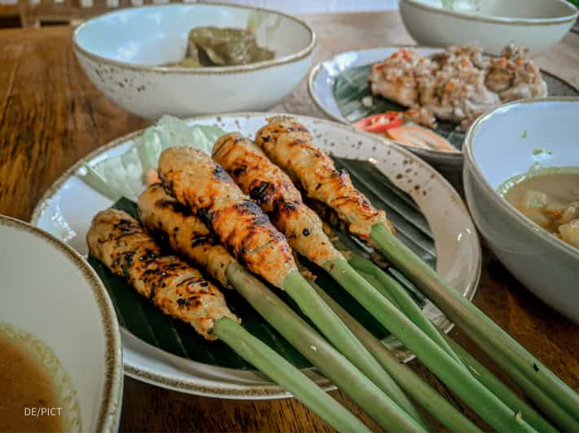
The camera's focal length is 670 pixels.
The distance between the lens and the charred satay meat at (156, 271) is 33.4 centimetres.
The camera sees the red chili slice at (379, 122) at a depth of 56.0 centimetres.
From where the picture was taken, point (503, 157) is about 42.2 centimetres away.
